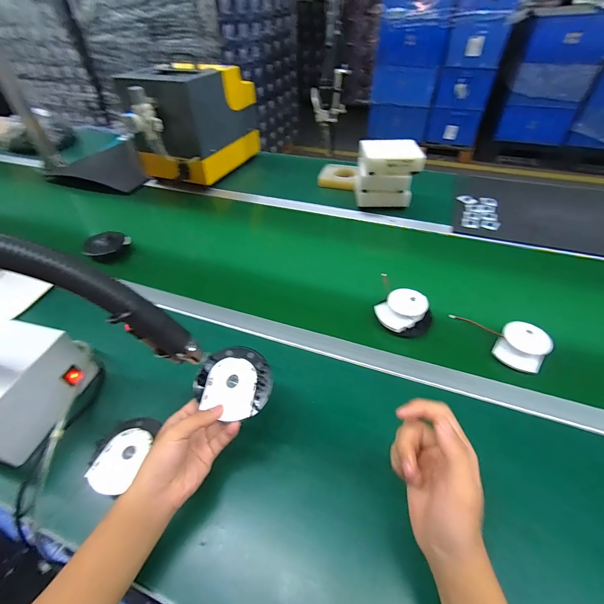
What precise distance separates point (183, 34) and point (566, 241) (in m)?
2.291

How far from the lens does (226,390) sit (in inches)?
15.86

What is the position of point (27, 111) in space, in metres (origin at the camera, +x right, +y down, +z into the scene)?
(-0.915, -0.633, 1.059)

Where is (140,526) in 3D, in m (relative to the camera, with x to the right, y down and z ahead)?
(-0.162, 0.225, 0.319)

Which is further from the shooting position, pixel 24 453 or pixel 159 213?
pixel 159 213

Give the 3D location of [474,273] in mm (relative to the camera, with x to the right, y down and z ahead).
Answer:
(465, -77, 860)

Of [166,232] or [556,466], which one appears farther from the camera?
[166,232]

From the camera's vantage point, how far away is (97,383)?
1.714ft

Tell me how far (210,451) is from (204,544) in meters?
0.099

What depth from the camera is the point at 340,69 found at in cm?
88.0

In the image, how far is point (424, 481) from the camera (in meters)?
0.306

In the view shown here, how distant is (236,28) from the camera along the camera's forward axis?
1.982 m

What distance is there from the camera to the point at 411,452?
29.9cm

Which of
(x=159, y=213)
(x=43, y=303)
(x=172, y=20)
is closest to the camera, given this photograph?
(x=43, y=303)

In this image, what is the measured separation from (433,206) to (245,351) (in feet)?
2.341

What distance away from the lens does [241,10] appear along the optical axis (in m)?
1.950

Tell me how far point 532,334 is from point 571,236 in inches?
22.52

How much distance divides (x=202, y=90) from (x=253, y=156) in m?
0.287

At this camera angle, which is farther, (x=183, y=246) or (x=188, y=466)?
(x=183, y=246)

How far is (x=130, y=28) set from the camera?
207.8cm

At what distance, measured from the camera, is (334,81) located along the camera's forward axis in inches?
35.27

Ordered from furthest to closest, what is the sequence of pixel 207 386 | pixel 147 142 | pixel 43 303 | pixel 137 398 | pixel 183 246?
pixel 183 246 → pixel 147 142 → pixel 43 303 → pixel 137 398 → pixel 207 386

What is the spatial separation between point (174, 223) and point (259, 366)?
94.6 centimetres
